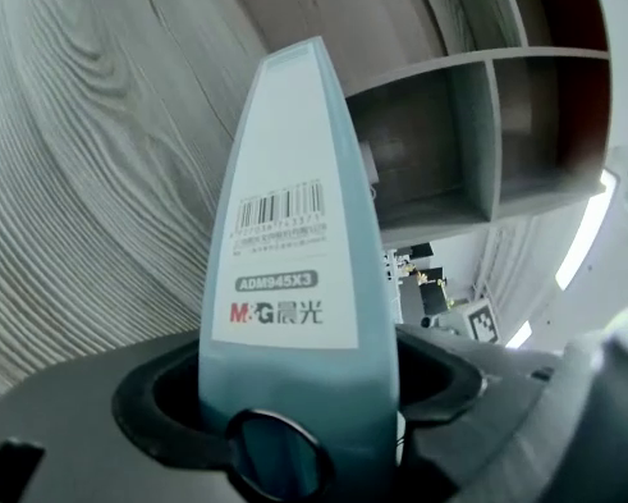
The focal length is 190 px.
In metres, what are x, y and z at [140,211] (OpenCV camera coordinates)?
(-0.081, -0.017, 0.070)

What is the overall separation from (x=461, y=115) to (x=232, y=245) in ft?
1.320

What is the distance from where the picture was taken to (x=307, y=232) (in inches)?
2.87

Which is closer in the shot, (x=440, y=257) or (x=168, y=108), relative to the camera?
(x=168, y=108)

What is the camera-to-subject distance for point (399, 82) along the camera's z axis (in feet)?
0.799

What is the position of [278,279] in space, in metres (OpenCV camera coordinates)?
(-0.013, 0.010, 0.070)

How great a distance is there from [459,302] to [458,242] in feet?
6.539

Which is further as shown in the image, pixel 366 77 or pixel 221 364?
pixel 366 77

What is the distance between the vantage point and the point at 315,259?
69mm

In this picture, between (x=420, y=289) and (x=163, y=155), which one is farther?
(x=420, y=289)

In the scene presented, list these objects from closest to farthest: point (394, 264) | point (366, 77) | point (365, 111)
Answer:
point (366, 77) → point (365, 111) → point (394, 264)

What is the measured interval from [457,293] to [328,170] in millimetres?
5740

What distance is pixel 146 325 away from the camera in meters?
0.069

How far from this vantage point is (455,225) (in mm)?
295

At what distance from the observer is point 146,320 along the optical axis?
2.72 inches

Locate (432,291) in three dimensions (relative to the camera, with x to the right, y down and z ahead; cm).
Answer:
(145.0, 50.4, 216.5)

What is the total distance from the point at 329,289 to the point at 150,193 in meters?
0.095

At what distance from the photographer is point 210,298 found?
74 mm

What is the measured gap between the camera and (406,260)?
279.4 cm

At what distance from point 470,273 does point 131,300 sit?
5334 mm

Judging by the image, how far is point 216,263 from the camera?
0.079 m

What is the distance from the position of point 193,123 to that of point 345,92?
0.178 m

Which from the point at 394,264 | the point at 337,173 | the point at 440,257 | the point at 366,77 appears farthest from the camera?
the point at 440,257
